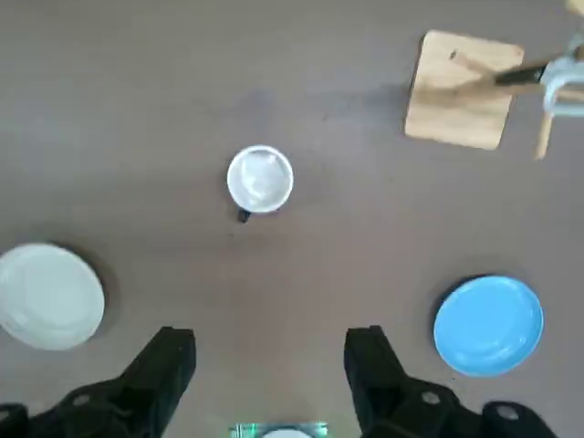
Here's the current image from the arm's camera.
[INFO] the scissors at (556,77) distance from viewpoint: 342 millimetres
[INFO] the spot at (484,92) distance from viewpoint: 474 millimetres
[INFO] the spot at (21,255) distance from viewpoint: 602 millimetres
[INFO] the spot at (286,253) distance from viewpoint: 626 millimetres
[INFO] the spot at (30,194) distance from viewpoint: 600 millimetres
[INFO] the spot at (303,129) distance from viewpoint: 580 millimetres
